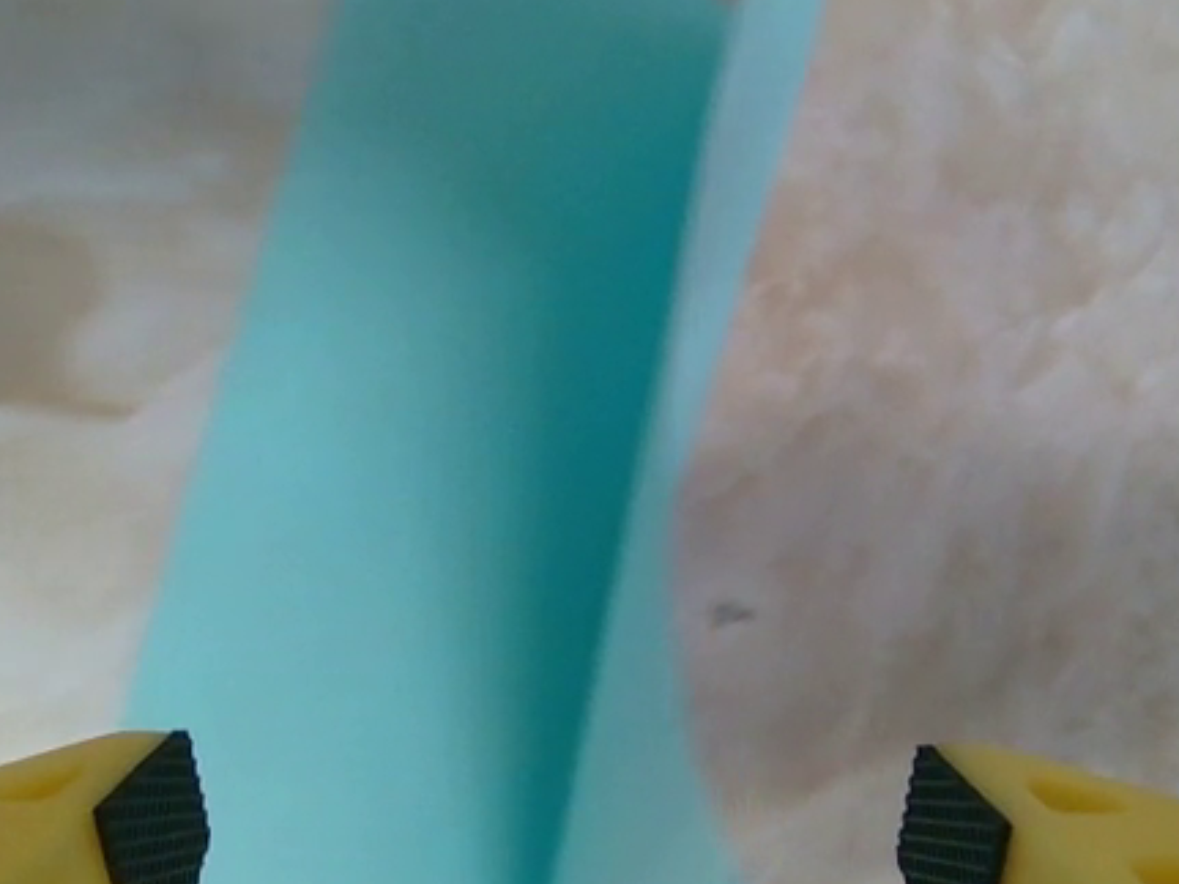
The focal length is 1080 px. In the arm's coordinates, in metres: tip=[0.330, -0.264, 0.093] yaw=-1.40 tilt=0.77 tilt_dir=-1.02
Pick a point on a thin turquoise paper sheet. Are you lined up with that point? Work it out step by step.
Thin turquoise paper sheet: at (408, 540)
Where the gripper would land, going straight down: (183, 560)
Offset right in the image: about 0.037 m
Offset up in the image: about -0.004 m
Image right, in the arm's axes = (cos(yaw), sin(yaw)) = (cos(-1.40), sin(-1.40)) = (0.170, -0.985)
Image up, in the arm's axes = (-sin(yaw), cos(yaw)) = (0.985, 0.170)
Move = offset right * image right + offset up * image up = 0.037 * (0.170, -0.985) + (-0.004) * (0.985, 0.170) = (0.002, -0.037) m
Goal = tip + move = (0.330, -0.264) + (0.002, -0.037) = (0.332, -0.301) m
Length of the move = sqrt(0.002^2 + (-0.037)^2) = 0.037 m
Lined up (within 0.02 m)? 0.037 >= 0.02, so no
